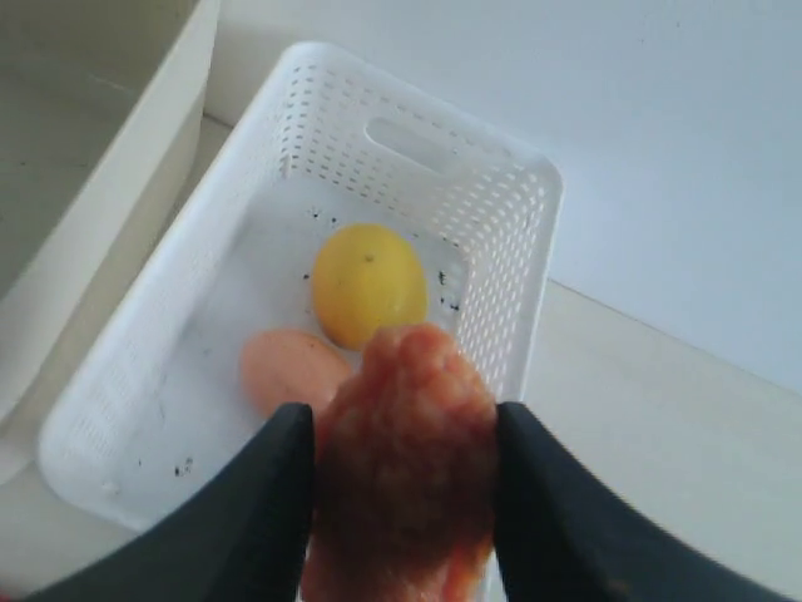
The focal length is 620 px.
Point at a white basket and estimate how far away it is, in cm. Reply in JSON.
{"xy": [152, 417], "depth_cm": 27.2}
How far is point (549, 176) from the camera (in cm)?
29.9
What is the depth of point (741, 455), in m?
0.37
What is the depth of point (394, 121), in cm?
30.6
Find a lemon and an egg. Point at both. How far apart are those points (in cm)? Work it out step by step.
Lemon: at (369, 281), depth ≈ 27.9 cm
Egg: at (288, 366), depth ≈ 26.4 cm
Difference across the image ≈ 4.9 cm
Depth difference = 27.9 − 26.4 = 1.5 cm
Distance = √(difference across the image² + depth difference²) = √(4.9² + 1.5²) = 5.1 cm
